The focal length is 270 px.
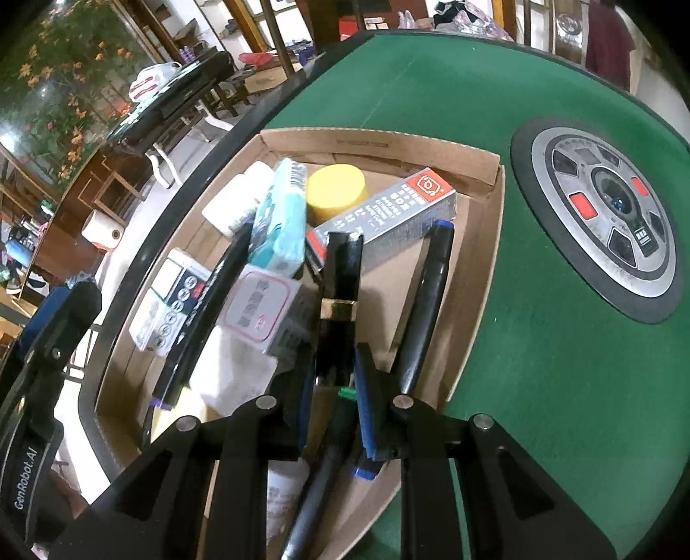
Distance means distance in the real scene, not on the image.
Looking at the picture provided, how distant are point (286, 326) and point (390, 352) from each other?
5.8 cm

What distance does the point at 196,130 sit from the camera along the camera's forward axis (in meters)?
1.866

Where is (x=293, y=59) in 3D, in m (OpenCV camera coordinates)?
(-0.294, -1.761, 1.497)

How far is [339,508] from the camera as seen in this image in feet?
0.356

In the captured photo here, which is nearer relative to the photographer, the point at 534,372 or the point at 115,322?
the point at 534,372

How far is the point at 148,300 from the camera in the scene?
0.166 m

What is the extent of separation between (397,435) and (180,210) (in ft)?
0.988

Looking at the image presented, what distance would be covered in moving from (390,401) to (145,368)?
21.6cm

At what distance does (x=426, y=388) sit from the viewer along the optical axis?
0.125 meters

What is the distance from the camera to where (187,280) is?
171 millimetres

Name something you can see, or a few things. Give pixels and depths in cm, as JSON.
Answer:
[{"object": "cardboard box", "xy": [380, 142], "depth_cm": 16.3}, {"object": "black gold-banded tube", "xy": [341, 276], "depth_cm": 11.9}]

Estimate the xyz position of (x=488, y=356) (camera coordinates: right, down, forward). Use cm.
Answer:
(8.5, 3.8, 12.3)

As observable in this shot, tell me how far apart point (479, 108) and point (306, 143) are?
0.187 metres

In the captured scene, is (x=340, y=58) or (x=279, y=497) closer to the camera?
(x=279, y=497)

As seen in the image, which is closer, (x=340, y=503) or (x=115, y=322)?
(x=340, y=503)

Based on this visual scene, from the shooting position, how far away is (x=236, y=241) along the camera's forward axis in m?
0.179

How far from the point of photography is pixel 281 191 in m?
0.146

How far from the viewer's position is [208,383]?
0.129 meters
